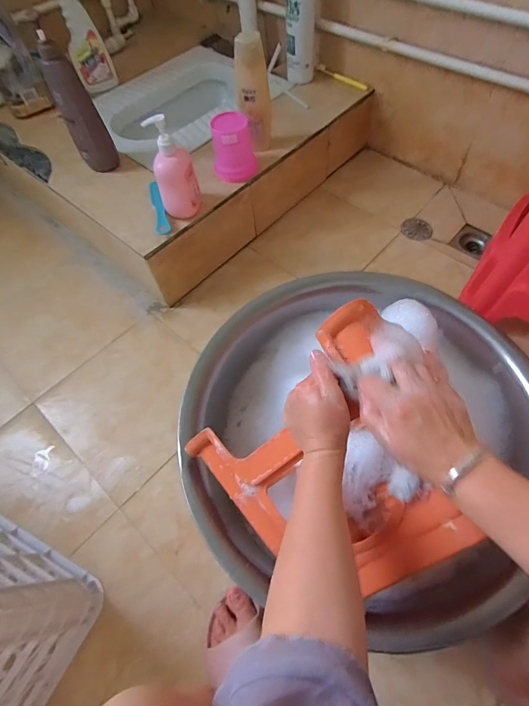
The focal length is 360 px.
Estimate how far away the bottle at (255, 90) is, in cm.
77.2
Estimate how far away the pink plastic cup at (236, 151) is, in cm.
78.1
